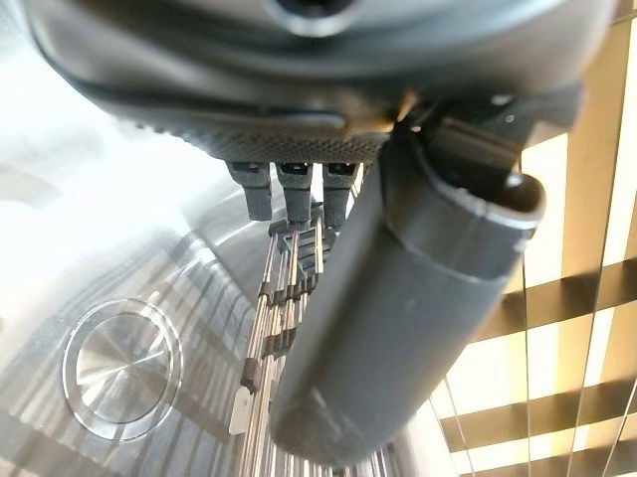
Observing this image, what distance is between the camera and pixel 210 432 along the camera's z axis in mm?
339

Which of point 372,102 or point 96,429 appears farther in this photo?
point 96,429

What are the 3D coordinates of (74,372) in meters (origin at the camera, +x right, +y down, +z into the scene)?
(-0.214, 0.099, 0.251)

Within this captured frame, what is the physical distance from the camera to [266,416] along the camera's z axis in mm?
199

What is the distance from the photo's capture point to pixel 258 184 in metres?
0.134

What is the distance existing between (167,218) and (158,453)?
27.4 cm

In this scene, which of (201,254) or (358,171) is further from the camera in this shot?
(201,254)

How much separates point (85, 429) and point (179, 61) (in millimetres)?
310

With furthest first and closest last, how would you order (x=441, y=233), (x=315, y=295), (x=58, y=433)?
1. (x=58, y=433)
2. (x=315, y=295)
3. (x=441, y=233)

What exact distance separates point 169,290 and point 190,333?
5.6cm

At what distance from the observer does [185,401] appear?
325mm

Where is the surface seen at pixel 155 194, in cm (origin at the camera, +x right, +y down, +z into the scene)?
(-24.2, -7.9, 41.7)

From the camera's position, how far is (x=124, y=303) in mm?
312

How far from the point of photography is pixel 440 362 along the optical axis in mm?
61

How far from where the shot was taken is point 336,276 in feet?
0.204

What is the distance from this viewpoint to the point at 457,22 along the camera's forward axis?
0.041 m

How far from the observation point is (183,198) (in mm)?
425

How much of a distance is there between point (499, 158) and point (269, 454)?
196mm

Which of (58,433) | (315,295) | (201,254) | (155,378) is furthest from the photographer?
(201,254)

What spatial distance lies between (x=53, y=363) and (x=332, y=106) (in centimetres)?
31.4

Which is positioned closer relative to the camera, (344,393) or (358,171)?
(344,393)

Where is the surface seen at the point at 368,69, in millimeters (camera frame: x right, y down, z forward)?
(5, -28, 46)

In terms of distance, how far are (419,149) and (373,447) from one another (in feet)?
0.215
